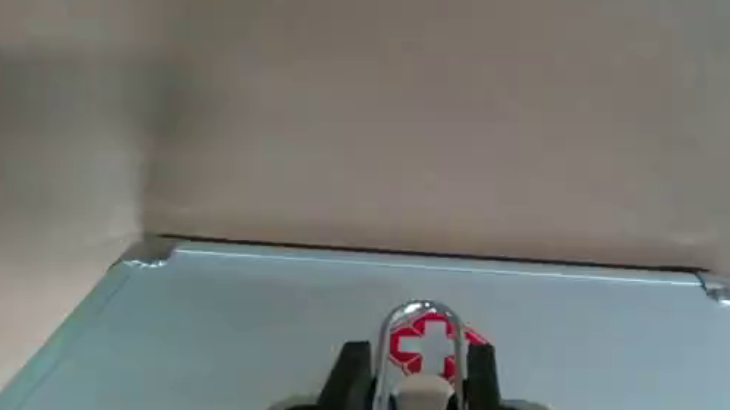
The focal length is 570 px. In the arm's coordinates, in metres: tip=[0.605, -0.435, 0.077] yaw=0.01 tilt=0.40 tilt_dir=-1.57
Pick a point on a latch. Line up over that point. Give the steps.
Latch: at (421, 393)
Where the gripper would land: (421, 373)
Error right in the picture ≈ 0.000 m
Error up in the picture ≈ -0.001 m
Picture right, in the arm's axes = (cos(yaw), sin(yaw)) = (cos(0.01), sin(0.01)) = (1.000, 0.010)
Picture up, in the arm's axes = (-sin(yaw), cos(yaw)) = (-0.010, 1.000)
Move = error right × picture right + error up × picture up = 0.000 × (1.000, 0.010) + (-0.001) × (-0.010, 1.000) = (0.000, -0.001) m
New position = tip + move = (0.605, -0.435) + (0.000, -0.001) = (0.605, -0.436) m
Length of the move = √(0.000² + (-0.001)²) = 0.001 m
Lined up before the move (within 0.02 m)? 0.001 < 0.02, so yes
